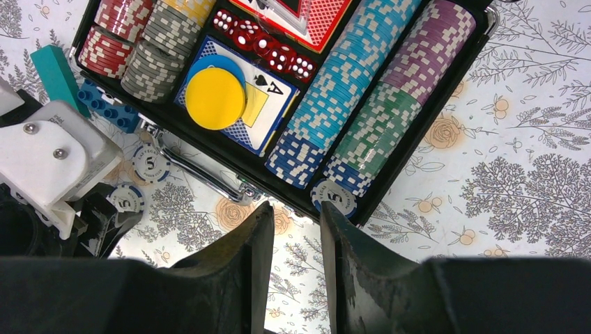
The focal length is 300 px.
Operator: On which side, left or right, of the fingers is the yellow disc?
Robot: left
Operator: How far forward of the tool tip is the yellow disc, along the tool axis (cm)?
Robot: 12.0
